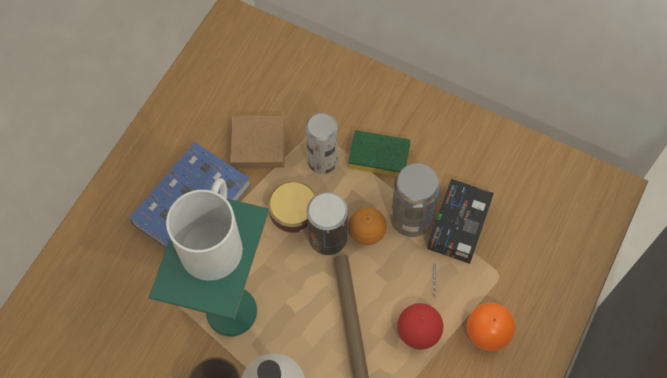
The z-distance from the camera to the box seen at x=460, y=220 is 1.55m.
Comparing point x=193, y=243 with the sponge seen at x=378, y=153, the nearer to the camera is point x=193, y=243.
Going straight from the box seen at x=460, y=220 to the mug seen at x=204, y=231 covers 0.48m.
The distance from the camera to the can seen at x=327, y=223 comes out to 1.46m.
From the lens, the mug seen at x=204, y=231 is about 1.28m away.
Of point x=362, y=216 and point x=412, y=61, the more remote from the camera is point x=412, y=61.
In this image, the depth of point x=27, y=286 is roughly 1.55m.
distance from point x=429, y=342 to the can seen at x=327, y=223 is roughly 0.25m
